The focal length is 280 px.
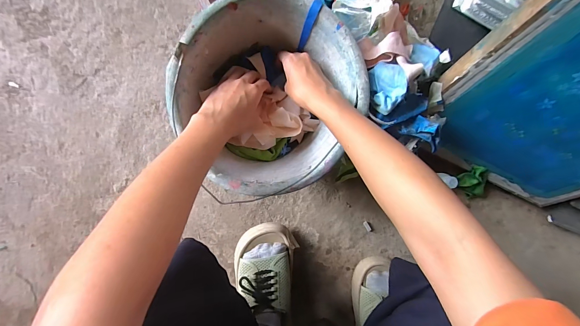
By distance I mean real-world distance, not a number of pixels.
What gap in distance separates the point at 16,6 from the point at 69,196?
31.5 centimetres

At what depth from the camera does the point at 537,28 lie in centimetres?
30.9

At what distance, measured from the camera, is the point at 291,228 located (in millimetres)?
535

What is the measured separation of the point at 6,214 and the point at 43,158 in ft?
0.37

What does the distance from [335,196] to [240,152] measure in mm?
208

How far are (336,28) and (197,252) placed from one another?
1.136 feet

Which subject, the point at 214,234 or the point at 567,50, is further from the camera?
the point at 214,234

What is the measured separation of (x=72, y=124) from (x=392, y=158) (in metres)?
0.51

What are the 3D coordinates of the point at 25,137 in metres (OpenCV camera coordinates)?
(-0.439, -0.042, 0.466)

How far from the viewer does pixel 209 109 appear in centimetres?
32.9

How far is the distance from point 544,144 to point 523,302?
0.37m

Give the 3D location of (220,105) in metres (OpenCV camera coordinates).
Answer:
(-0.084, -0.069, 0.339)

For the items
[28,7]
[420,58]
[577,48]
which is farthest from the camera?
[28,7]

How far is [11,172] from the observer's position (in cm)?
46.6

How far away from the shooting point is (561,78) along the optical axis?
13.51 inches

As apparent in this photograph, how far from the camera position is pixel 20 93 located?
0.46m

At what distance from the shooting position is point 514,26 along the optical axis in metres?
0.32

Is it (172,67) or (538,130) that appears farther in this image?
(538,130)

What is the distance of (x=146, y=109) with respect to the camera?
48.3 cm

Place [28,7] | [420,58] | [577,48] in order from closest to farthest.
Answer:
[577,48] < [420,58] < [28,7]

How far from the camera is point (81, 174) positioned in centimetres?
48.2

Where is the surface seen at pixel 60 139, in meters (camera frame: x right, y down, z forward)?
(-0.385, -0.040, 0.472)
